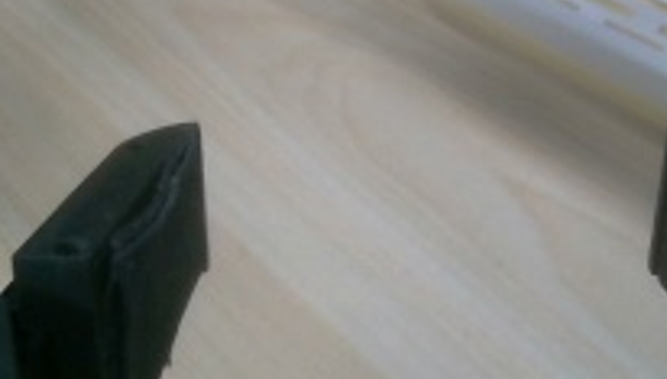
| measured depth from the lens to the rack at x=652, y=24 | 9 inches |
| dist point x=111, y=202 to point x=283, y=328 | 5 inches |
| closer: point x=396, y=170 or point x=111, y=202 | point x=111, y=202 |
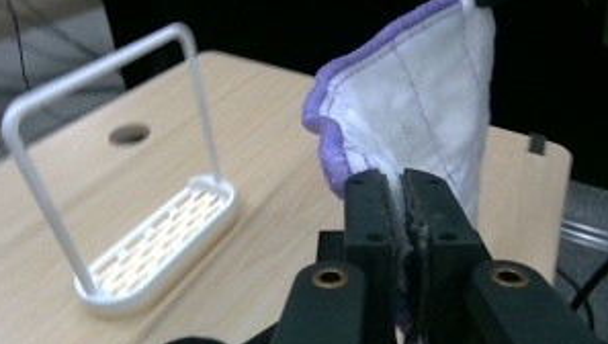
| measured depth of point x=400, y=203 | 4 inches |
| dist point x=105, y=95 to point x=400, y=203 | 81 inches |
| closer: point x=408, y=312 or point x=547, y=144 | point x=408, y=312 |
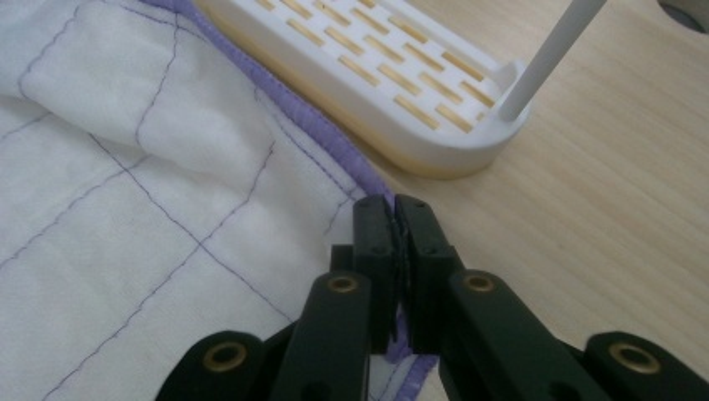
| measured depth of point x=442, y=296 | 3 inches |
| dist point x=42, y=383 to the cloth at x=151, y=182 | 3 inches |
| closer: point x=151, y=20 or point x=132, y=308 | point x=132, y=308 |
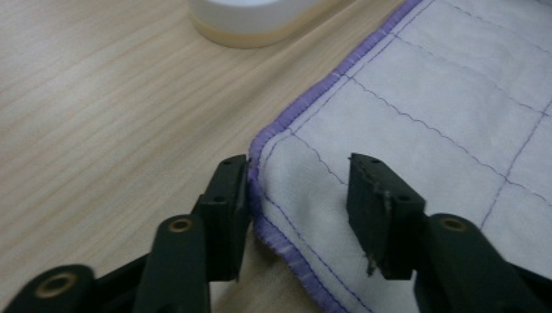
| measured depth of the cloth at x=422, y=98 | 5 inches |
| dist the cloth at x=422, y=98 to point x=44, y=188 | 7 inches |
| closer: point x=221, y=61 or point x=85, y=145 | point x=85, y=145 |
